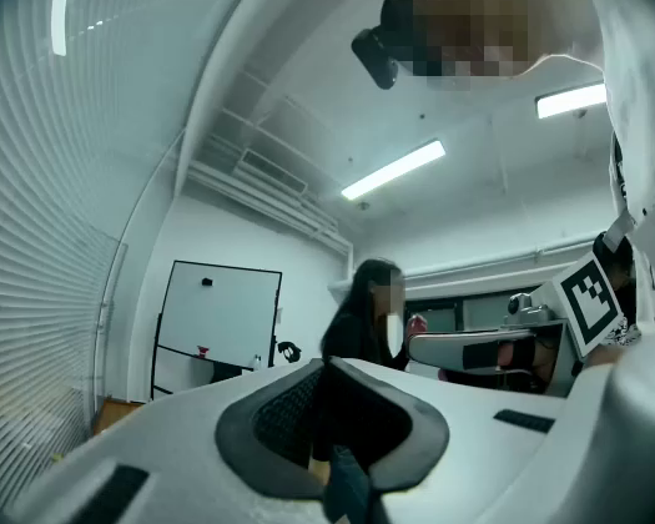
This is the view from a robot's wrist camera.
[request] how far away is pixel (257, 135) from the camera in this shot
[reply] 2.07m
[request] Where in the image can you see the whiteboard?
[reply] (220, 320)
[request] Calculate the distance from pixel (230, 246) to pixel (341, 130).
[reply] 2.11m
